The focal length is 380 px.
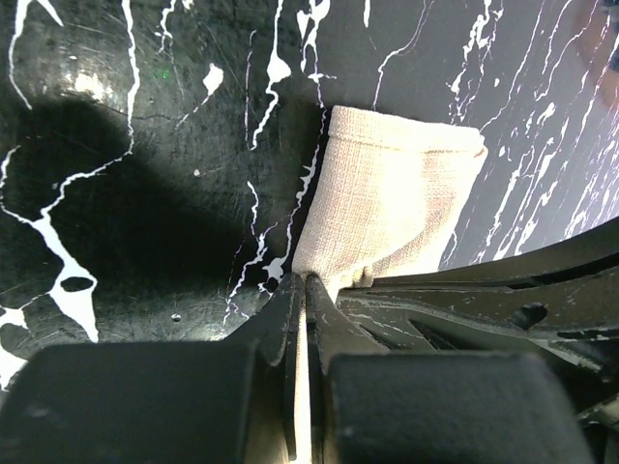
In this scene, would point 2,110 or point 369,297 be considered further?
point 369,297

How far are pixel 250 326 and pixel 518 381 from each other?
0.070m

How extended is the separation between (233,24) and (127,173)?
48 millimetres

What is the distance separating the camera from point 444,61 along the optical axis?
0.158 m

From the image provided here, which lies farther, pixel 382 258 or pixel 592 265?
pixel 382 258

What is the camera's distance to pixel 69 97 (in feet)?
0.271

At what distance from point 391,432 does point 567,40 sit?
27.2 cm

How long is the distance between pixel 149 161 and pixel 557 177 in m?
0.325

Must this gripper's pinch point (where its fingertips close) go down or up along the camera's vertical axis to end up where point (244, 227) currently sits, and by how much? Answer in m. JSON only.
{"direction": "up", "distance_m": 0.022}

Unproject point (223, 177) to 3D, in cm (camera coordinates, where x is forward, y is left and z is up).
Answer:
(11.5, 2.7, 1.8)

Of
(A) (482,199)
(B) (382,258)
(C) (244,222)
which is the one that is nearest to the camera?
(C) (244,222)

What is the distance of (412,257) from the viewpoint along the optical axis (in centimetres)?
16.9

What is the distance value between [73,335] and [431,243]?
0.464 feet

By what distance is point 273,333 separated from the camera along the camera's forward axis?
8.7 cm

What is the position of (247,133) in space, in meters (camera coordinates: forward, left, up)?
(0.114, 0.019, 0.031)

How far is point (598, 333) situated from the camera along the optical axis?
0.263 ft

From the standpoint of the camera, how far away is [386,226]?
5.60 inches

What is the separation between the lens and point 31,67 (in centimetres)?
7.7

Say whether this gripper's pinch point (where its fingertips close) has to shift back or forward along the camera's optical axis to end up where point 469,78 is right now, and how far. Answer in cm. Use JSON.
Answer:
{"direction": "forward", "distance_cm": 2.6}

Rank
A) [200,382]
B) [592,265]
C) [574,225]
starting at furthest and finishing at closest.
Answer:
1. [574,225]
2. [592,265]
3. [200,382]

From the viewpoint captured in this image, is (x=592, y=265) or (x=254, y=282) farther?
(x=254, y=282)

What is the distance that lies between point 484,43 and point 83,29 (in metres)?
0.163

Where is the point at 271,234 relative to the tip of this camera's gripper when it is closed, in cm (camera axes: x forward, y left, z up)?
(-1.3, 1.2, 2.0)

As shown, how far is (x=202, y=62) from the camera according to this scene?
0.320 feet

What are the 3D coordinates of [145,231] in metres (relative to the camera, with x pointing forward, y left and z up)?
(0.106, 0.047, 0.001)

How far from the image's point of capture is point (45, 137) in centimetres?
8.3

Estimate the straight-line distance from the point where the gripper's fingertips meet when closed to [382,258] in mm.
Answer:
33
